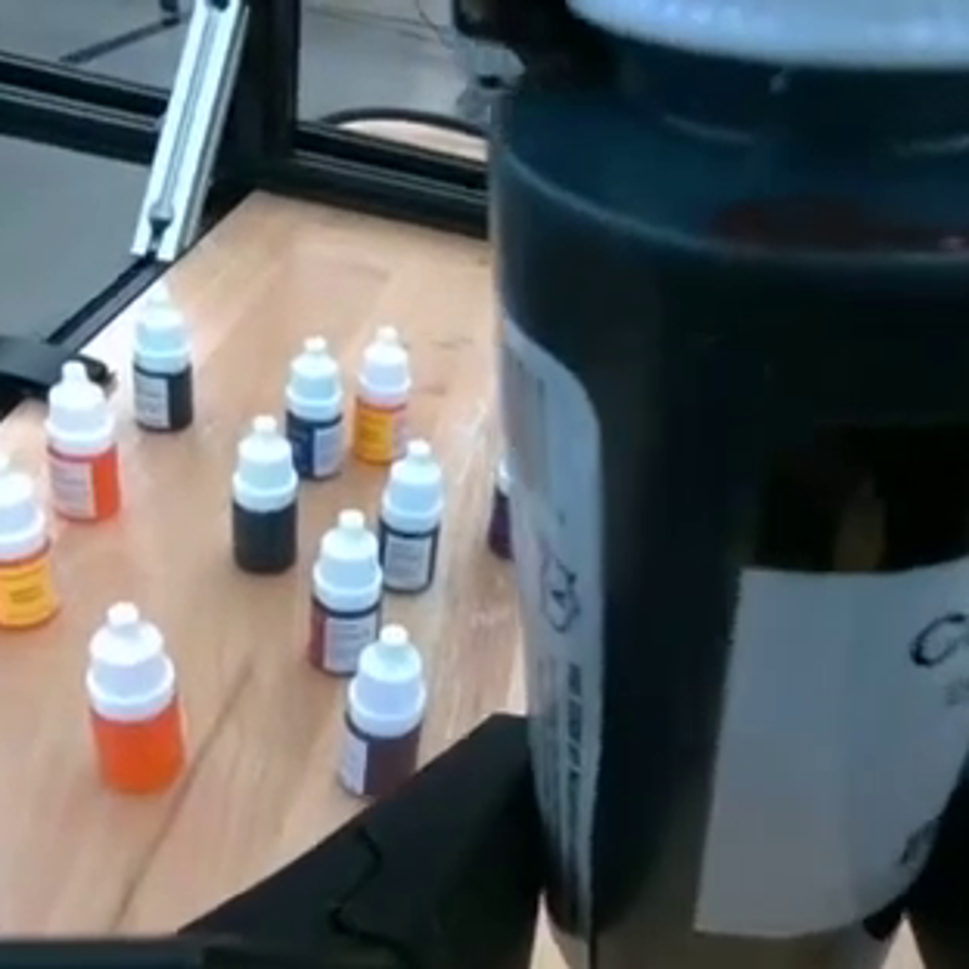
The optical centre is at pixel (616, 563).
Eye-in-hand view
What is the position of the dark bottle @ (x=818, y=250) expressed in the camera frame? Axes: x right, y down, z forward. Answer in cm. 0.9, -1.5, 4.7
